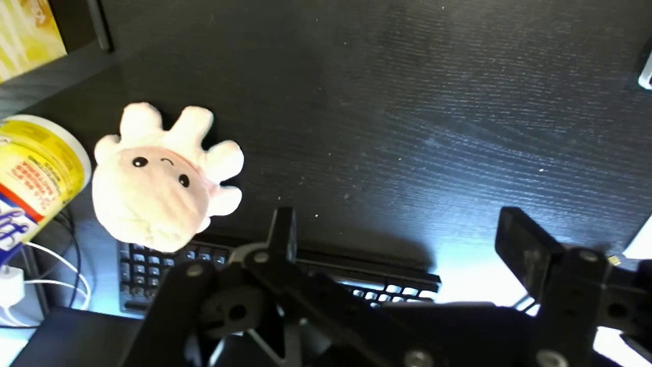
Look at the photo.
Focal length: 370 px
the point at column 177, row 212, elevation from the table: 94 millimeters
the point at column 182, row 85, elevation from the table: 0 millimeters
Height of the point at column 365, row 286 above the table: 28 millimeters
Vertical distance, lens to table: 382 millimeters
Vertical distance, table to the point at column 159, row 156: 59 millimeters
